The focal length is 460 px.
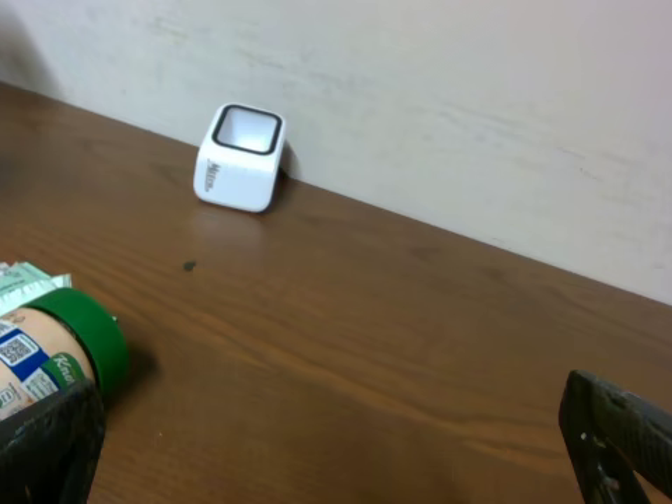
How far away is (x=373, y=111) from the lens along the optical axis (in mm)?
554

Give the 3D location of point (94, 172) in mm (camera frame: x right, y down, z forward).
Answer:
(-266, -87, 491)

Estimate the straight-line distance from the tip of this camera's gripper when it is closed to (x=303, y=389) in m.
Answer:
0.227

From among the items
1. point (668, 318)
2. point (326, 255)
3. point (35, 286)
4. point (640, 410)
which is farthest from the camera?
point (668, 318)

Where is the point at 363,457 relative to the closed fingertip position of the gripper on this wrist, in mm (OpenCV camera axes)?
(20, 92, 186)

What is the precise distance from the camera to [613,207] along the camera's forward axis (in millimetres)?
550

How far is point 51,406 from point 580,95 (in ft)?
1.862

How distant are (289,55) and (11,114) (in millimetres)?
363

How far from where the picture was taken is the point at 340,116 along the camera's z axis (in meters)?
0.565

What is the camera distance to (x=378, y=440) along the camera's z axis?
0.294 meters

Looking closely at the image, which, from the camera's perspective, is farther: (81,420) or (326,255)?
(326,255)

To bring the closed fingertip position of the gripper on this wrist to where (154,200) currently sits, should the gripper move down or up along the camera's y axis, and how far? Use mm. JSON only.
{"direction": "up", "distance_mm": 89}

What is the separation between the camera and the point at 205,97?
23.16 inches

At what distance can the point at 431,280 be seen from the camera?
48.3cm

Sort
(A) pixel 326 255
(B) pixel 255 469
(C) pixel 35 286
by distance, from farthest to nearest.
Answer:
(A) pixel 326 255 > (C) pixel 35 286 > (B) pixel 255 469

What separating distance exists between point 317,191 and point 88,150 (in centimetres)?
28.2

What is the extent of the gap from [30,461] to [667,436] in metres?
0.099

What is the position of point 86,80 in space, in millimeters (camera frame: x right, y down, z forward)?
(-345, -237, 611)

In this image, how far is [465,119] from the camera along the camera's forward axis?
0.538 meters

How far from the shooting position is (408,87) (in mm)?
533

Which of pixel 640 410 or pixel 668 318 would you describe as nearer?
pixel 640 410

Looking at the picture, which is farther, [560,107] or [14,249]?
[560,107]

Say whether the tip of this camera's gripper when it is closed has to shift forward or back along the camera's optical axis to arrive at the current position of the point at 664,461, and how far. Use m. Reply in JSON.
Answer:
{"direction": "back", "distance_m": 0.026}

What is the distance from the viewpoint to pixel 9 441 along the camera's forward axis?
0.068 meters

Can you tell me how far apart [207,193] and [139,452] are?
29.7 centimetres

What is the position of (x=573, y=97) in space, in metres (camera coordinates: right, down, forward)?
(0.262, -0.171, 0.505)

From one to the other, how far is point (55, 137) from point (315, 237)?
13.54 inches
